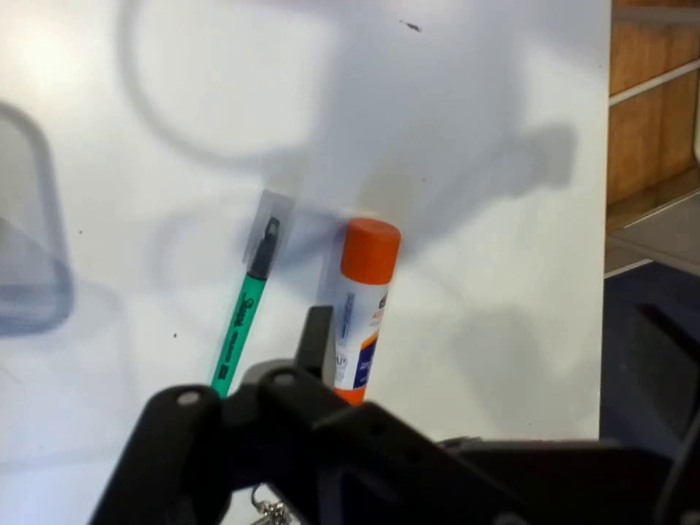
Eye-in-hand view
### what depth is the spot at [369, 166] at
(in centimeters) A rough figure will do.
about 26 centimeters

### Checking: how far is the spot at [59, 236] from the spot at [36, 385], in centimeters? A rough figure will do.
about 8 centimeters

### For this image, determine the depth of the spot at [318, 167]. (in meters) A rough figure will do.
about 0.26 meters

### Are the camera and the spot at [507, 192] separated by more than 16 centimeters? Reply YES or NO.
YES

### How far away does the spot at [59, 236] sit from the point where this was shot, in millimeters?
about 240 millimeters

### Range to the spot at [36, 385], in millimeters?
about 265 millimeters

